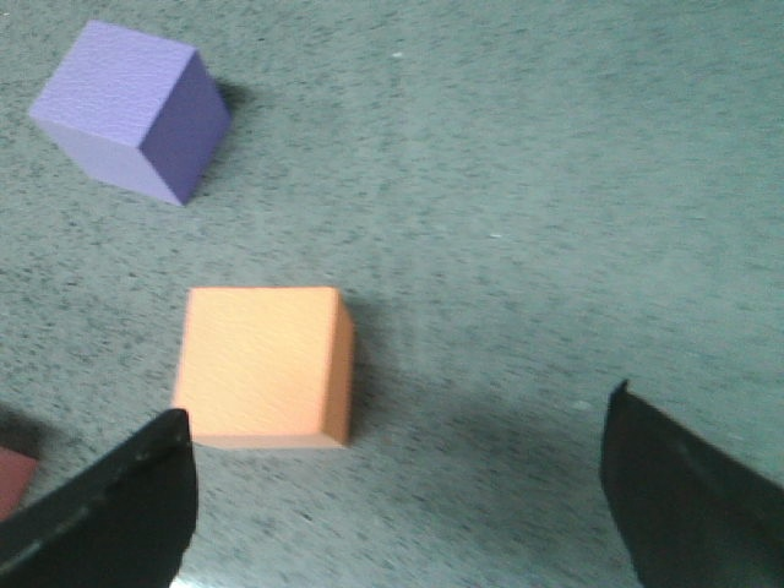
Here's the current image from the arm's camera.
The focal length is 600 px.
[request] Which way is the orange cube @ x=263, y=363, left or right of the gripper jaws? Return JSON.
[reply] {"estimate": "left"}
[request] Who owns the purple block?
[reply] I can't tell from the photo who owns it.
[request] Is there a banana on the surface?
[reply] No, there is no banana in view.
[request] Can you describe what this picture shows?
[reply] A few colored blocks, including a purple one and an orange one, sit on a speckled dark green-gray surface, with two black gripper fingers reaching in from the bottom.
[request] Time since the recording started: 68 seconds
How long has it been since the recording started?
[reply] 68 seconds
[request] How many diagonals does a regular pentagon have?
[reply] Five diagonals
